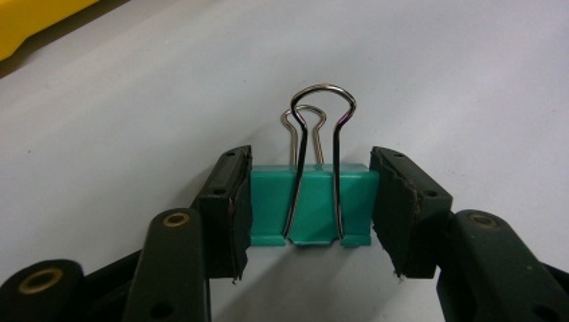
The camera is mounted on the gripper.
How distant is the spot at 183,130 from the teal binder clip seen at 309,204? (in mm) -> 62 mm
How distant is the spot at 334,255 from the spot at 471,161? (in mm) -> 70 mm
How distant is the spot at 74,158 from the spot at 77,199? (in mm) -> 16 mm
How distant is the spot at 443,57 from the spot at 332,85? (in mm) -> 58 mm
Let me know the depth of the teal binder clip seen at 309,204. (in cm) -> 8.8 cm
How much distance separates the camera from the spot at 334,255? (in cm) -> 10.4 cm
